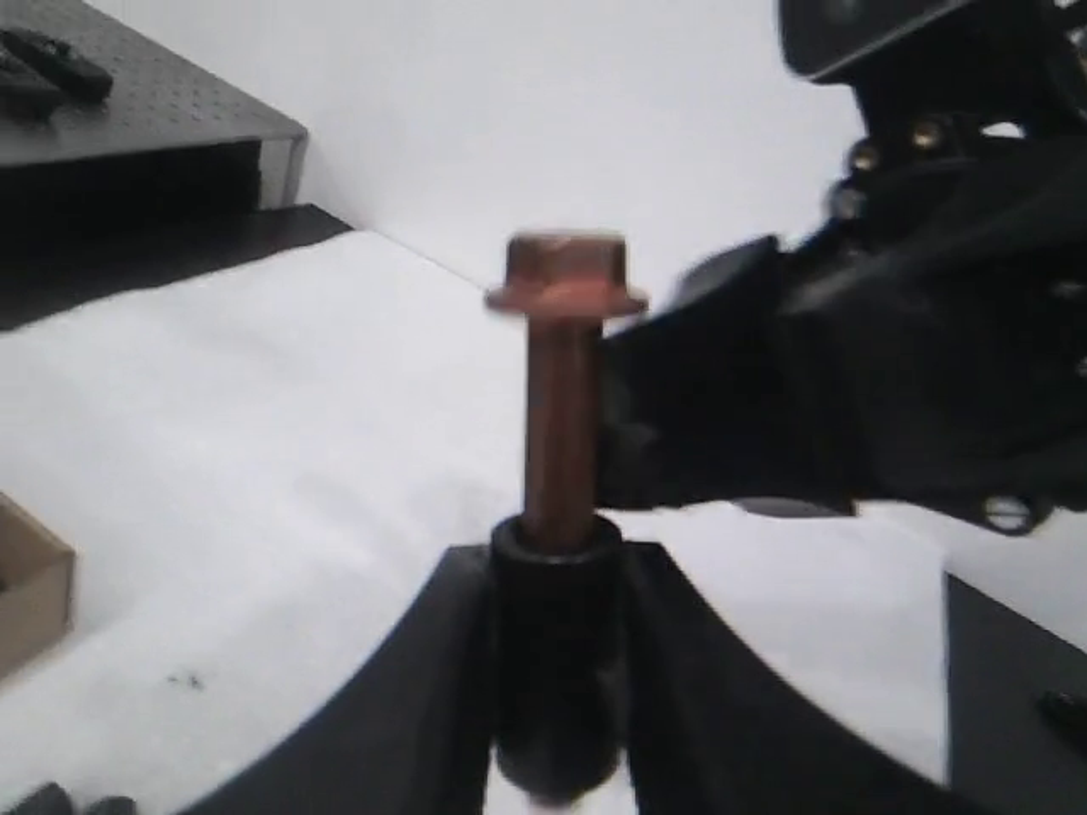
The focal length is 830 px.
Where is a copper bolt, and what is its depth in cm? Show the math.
Position in the image: (561, 391)
Edges: (555, 234), (595, 497)
Size in pixels = sqrt((595 - 555)^2 + (497 - 234)^2) = 266 px
Physical size: about 3.5 cm
Distance from the camera = focal length * physical size / size in pixels = 830 * 3.5 / 266 = 10.9 cm
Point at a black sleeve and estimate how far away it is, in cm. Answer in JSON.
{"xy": [554, 654], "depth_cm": 10.4}
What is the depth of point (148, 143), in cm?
70.4
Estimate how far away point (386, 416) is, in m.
0.614
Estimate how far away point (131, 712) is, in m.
0.366
